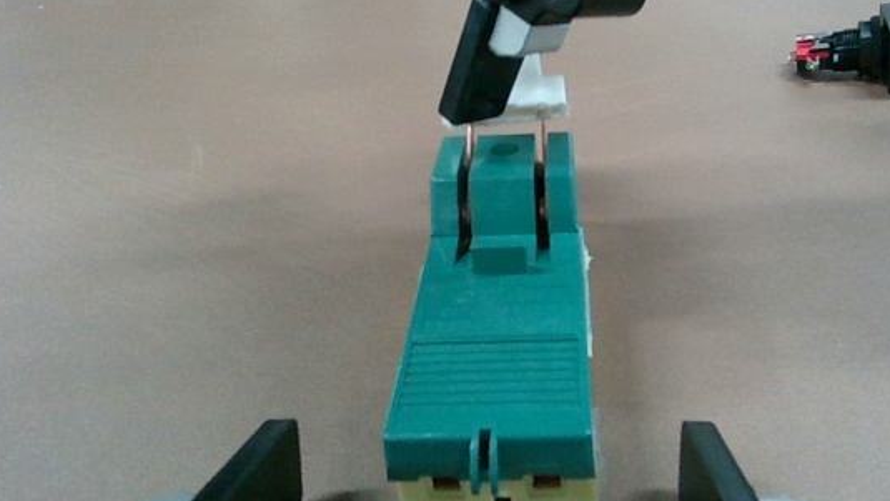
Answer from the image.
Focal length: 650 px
* **claw tip to the load switch seen at (491, 333) distance (m):** 0.038
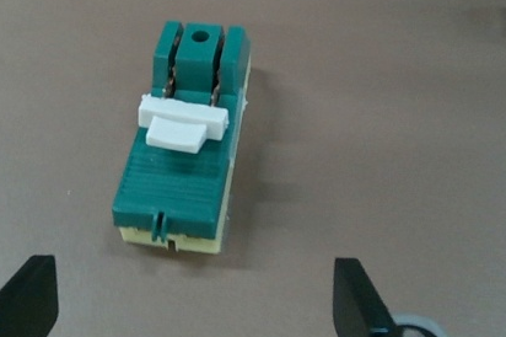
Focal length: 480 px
* **claw tip to the lever seen at (186, 122) distance (m):** 0.066
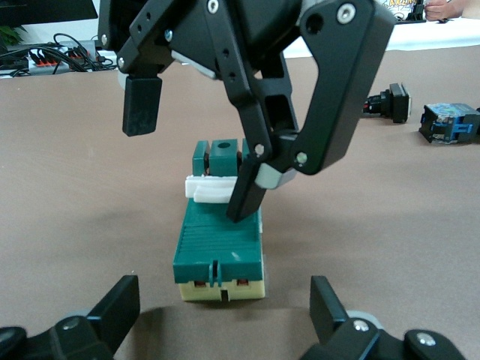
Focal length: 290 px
* **claw tip to the white lever seen at (211, 188) distance (m):** 0.060
